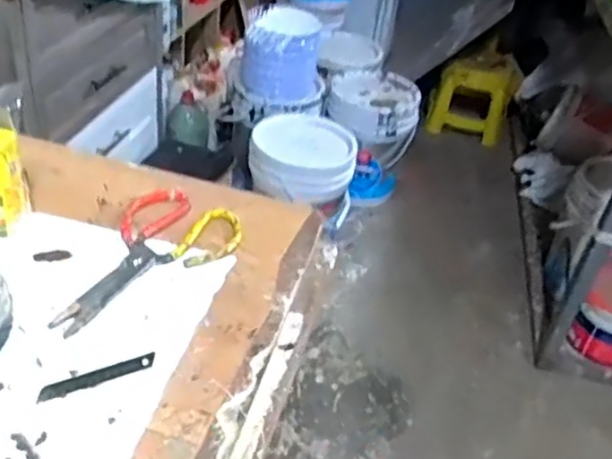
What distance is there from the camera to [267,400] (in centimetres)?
55.9

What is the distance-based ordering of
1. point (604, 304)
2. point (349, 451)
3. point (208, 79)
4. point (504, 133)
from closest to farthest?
point (349, 451), point (604, 304), point (208, 79), point (504, 133)

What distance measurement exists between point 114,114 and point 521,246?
1281 millimetres

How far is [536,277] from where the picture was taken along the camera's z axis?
198.1 centimetres

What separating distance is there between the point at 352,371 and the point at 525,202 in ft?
3.582

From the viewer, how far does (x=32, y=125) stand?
138.7 centimetres

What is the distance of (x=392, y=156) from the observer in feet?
6.836

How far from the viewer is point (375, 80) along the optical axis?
219.6 cm

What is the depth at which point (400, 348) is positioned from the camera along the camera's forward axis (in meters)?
1.748

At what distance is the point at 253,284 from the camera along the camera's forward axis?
2.178 feet

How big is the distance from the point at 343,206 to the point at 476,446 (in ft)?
2.392

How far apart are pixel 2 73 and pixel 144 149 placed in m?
0.637

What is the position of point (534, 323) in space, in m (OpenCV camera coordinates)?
(0.607, 0.249, 1.757)

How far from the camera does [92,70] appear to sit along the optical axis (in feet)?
5.045

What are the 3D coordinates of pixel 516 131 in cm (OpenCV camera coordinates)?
(84.1, -39.2, 264.0)

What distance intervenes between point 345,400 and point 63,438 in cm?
114.7

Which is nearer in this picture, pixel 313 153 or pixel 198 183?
pixel 198 183

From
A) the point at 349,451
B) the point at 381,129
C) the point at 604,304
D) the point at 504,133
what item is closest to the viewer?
the point at 349,451

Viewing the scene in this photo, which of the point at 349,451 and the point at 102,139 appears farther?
the point at 102,139

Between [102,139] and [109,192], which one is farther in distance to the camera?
[102,139]

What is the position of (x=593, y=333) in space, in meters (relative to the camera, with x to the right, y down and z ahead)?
(0.722, 0.262, 1.660)

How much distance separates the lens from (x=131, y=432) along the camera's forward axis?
0.510 meters

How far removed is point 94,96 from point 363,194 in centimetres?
90.7
